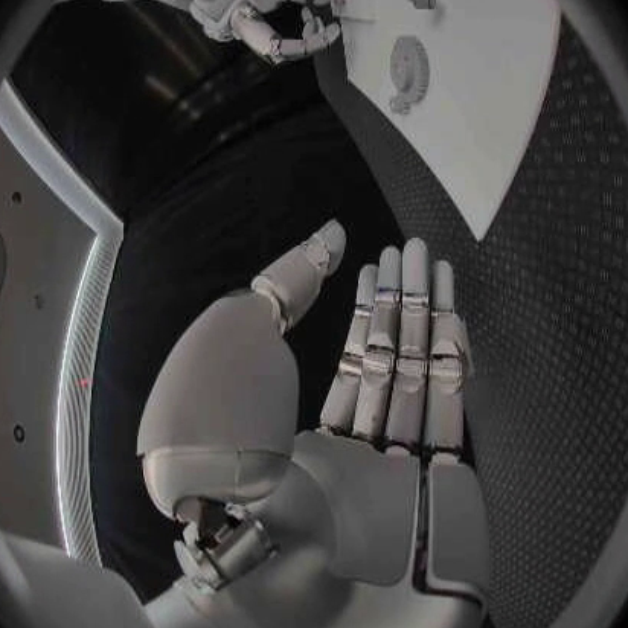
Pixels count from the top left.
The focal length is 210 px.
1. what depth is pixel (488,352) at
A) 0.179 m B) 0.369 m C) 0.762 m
A)
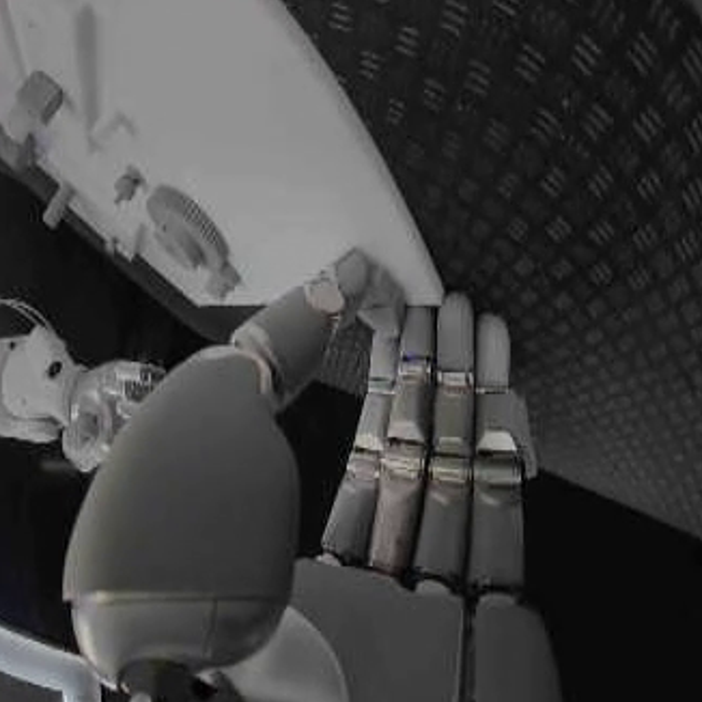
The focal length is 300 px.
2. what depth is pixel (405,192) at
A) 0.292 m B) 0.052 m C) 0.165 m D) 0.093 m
D)
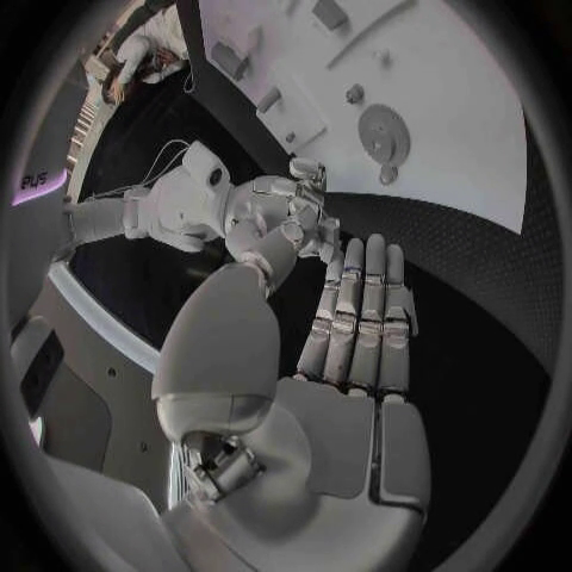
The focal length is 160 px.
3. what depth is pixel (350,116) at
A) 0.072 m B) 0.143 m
B)
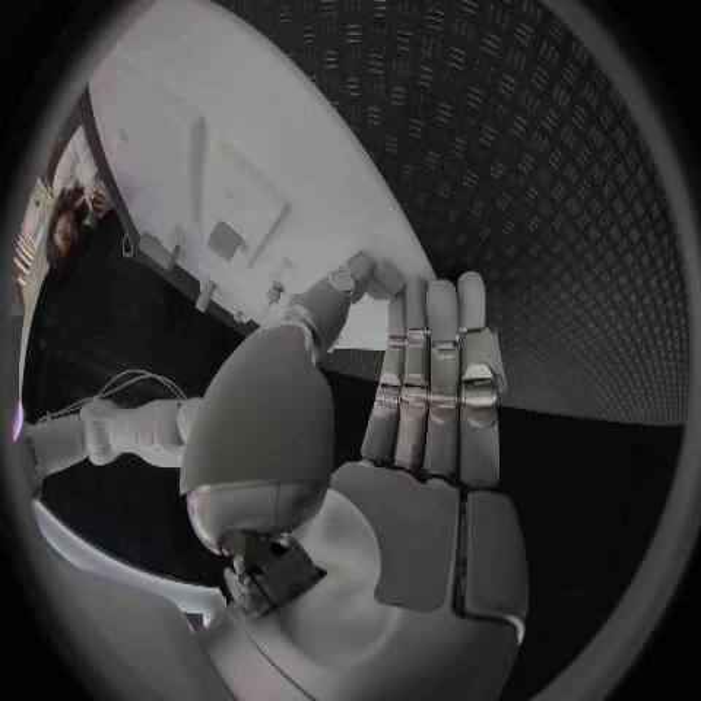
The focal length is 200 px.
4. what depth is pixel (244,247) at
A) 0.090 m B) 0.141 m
B)
